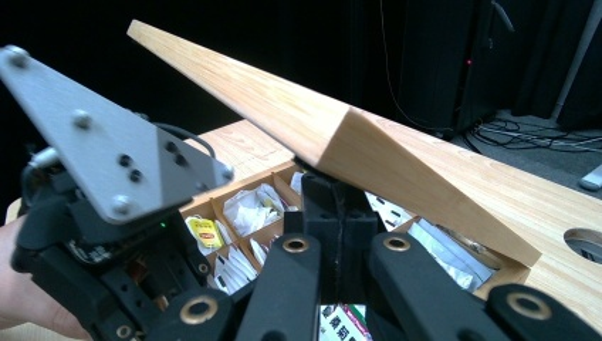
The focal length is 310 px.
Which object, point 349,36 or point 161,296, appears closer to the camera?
point 161,296

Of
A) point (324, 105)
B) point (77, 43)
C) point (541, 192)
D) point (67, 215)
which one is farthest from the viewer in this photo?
point (77, 43)

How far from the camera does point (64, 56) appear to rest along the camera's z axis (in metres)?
0.754

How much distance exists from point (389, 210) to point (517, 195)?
0.683 ft

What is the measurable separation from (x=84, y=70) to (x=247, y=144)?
564 mm

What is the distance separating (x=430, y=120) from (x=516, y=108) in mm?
814

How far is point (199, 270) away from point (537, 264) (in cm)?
31.0

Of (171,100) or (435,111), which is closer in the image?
(171,100)

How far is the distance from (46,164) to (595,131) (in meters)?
2.546

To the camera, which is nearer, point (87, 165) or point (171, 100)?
point (87, 165)

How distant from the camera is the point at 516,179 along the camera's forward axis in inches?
15.92

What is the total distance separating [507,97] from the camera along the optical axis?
2118mm

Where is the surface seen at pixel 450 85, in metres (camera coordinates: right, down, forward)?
(0.821, -0.460, 1.677)

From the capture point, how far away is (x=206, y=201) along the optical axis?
0.985 ft

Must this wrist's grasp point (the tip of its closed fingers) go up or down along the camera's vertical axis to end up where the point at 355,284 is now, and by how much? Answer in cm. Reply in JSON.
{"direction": "down", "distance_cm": 2.3}

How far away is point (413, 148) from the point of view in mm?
492

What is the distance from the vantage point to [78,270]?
0.451 ft

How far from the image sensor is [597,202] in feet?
1.169

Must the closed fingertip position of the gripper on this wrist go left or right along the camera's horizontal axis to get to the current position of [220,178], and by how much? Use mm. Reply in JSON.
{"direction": "left", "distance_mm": 47}

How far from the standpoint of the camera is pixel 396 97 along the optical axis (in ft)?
6.212

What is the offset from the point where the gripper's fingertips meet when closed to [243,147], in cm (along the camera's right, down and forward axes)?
(-10.9, -4.7, 43.0)

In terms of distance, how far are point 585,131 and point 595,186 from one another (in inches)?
30.35

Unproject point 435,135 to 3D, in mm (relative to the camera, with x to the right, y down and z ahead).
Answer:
(804, -207, 1839)

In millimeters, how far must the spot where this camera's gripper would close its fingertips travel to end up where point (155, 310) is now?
106

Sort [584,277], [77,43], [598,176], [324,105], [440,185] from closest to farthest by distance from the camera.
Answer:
[324,105]
[440,185]
[584,277]
[77,43]
[598,176]

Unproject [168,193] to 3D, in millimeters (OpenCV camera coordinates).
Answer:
(-54, 10, 125)

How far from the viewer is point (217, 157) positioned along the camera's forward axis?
0.522 meters
